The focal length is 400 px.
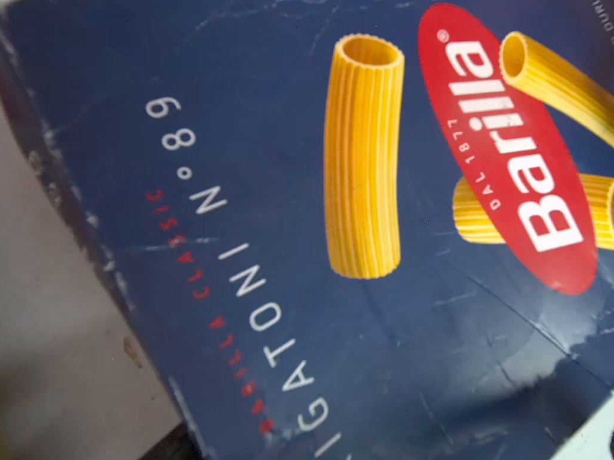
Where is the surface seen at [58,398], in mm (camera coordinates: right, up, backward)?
(-70, -46, -147)

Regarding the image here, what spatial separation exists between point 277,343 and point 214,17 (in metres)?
0.070

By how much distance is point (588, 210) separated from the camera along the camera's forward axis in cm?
10.2

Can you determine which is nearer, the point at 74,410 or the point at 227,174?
the point at 227,174

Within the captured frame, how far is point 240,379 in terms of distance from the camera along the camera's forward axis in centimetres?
8.5

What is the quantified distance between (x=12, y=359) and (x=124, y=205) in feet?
0.281

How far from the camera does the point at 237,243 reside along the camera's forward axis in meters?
0.090

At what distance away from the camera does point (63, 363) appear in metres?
0.148

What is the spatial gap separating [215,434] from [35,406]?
3.48 inches

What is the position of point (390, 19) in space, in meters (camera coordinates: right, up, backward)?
(0.023, 0.055, -0.106)

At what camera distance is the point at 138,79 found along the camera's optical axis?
0.094m

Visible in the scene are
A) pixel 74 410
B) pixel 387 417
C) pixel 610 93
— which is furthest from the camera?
pixel 74 410

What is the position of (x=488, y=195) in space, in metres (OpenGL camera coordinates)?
(0.049, 0.009, -0.099)

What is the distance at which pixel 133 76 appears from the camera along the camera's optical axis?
9.4 cm

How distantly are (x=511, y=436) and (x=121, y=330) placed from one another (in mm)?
123

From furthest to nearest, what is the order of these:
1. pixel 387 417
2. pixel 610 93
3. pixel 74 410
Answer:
pixel 74 410
pixel 610 93
pixel 387 417

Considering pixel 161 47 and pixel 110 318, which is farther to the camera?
pixel 110 318

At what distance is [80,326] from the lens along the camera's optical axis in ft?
0.493

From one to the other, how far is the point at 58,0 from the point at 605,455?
0.816 feet

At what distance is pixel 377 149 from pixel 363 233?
21 mm

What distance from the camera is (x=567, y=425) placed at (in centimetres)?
9.0

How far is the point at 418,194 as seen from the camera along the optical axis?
97 mm
